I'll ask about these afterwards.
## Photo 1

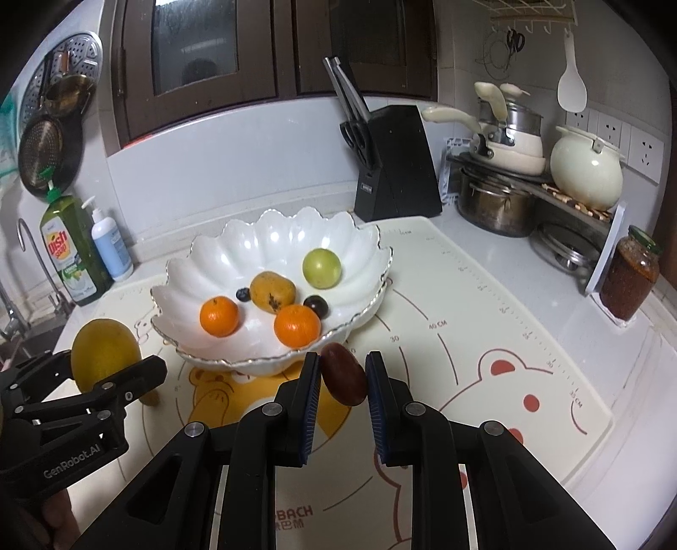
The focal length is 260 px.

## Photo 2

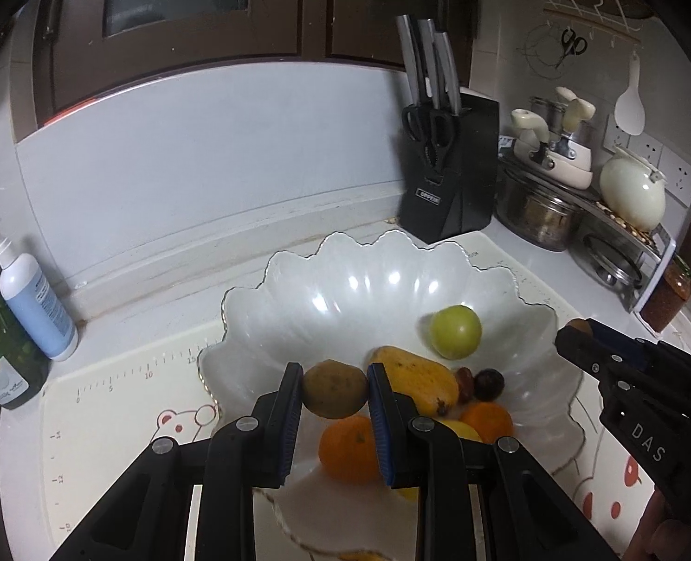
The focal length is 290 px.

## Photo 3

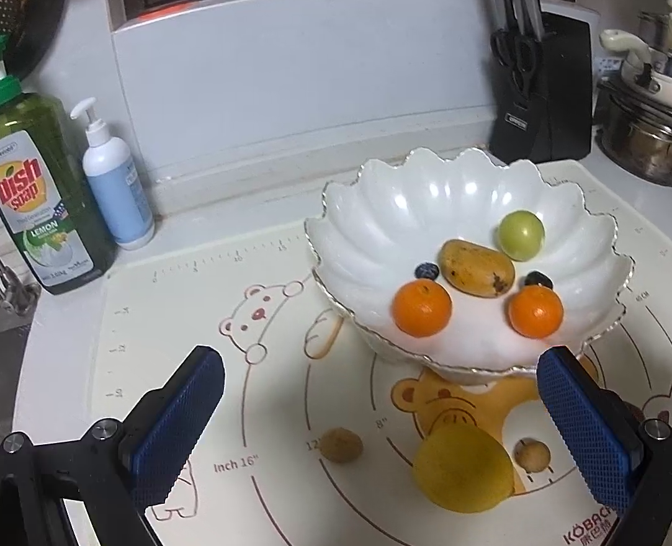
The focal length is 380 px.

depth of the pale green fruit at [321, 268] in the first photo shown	0.31 meters
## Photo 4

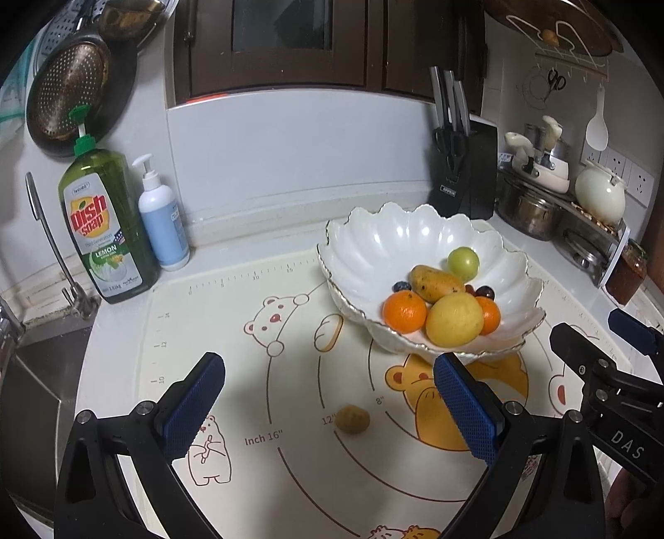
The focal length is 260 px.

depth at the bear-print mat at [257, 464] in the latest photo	0.16 meters
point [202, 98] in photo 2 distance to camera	0.23 meters
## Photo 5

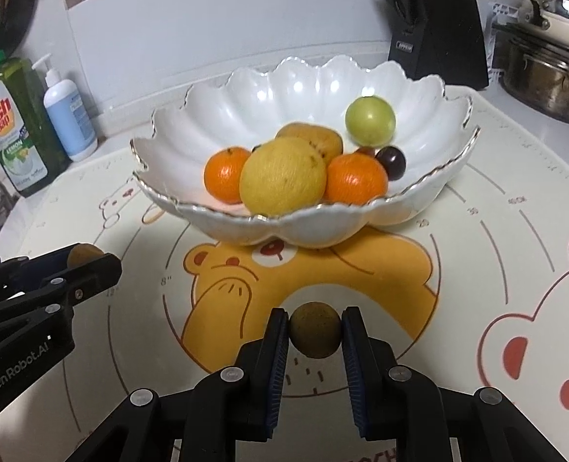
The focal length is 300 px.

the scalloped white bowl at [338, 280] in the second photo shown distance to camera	0.27 meters
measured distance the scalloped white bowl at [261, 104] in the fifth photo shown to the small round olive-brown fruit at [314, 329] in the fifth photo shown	0.29 meters
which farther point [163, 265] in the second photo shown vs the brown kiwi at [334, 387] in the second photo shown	point [163, 265] in the second photo shown
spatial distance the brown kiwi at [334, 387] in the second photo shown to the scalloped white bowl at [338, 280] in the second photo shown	0.18 meters
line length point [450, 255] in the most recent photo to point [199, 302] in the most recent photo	0.17 meters
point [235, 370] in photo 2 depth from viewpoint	0.18 meters
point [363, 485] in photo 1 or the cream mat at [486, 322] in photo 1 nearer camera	point [363, 485] in photo 1
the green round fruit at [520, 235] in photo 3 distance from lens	0.33 meters
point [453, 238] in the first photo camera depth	0.45 meters
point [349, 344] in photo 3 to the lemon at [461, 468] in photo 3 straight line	0.15 meters
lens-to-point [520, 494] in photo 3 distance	0.20 meters
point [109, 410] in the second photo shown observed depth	0.18 meters
